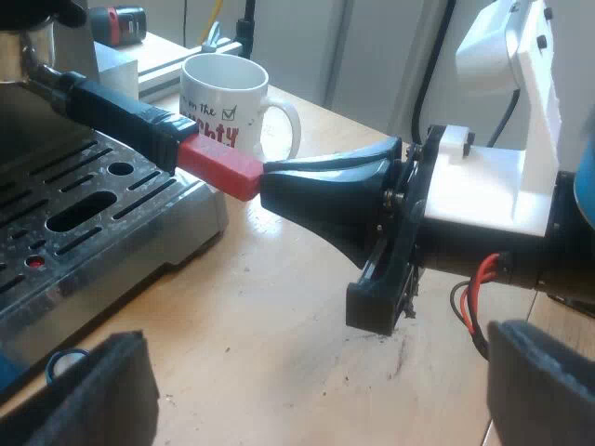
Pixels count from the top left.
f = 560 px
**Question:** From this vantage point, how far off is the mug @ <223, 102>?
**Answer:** 50.4 centimeters

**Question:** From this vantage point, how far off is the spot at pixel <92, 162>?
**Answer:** 43.9 centimeters

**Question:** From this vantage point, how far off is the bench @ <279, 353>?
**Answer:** 39.9 centimeters

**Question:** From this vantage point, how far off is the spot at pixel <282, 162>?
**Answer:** 29.3 centimeters

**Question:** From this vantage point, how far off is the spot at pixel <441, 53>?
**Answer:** 133.3 centimeters

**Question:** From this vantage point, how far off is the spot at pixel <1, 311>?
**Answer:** 31.4 centimeters

